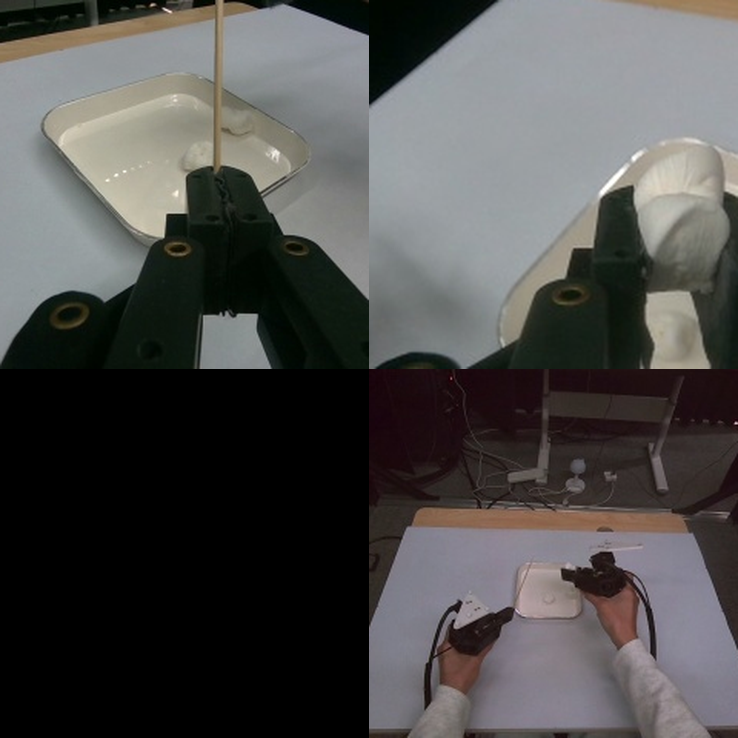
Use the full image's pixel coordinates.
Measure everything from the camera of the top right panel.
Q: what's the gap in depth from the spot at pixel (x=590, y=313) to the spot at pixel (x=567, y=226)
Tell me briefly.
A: 17.9 cm more distance.
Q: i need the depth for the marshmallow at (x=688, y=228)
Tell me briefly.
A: Maybe 8.1 cm.
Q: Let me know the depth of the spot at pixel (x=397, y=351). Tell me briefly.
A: 26.4 cm from the camera.
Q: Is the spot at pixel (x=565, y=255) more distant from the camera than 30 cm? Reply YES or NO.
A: NO
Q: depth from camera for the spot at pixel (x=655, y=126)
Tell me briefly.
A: That's 29.4 cm.
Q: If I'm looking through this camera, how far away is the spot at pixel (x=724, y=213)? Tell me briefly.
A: 8.3 cm or so.
